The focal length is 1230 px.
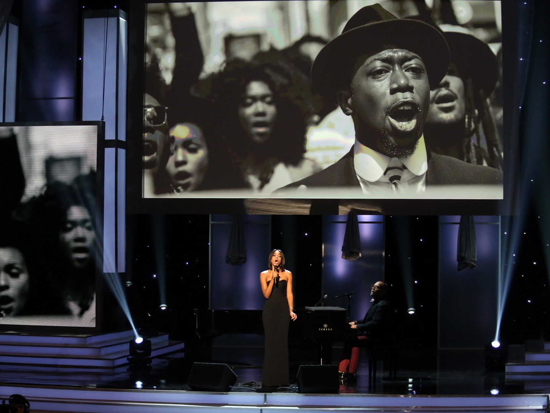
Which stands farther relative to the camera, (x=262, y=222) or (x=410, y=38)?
(x=262, y=222)

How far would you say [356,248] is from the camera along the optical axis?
1857cm

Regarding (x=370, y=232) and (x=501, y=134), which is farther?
(x=370, y=232)

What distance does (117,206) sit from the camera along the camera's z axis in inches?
667

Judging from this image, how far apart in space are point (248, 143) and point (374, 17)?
217cm

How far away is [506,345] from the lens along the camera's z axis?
15.1 meters

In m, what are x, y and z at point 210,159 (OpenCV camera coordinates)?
(-0.81, -0.58, 15.27)

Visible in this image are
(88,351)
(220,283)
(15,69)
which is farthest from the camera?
(220,283)

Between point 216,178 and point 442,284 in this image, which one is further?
point 442,284

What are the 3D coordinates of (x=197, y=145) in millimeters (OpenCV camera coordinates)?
(-968, -763, 15323)

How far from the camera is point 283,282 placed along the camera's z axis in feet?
41.0

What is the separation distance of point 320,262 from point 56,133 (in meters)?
6.18

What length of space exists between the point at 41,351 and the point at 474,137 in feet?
19.1

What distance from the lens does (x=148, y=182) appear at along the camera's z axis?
611 inches

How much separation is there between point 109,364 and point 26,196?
8.41 feet

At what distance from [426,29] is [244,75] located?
2308 millimetres

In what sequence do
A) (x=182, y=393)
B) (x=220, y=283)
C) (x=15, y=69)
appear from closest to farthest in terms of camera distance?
(x=182, y=393), (x=15, y=69), (x=220, y=283)

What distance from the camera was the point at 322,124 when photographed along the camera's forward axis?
15.1 m

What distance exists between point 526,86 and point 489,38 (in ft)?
5.50

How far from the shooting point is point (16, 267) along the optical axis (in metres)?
15.5

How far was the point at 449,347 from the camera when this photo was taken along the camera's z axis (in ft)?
64.5

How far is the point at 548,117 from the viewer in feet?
54.2

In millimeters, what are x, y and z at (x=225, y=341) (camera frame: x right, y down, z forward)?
(-804, 2203, 20134)
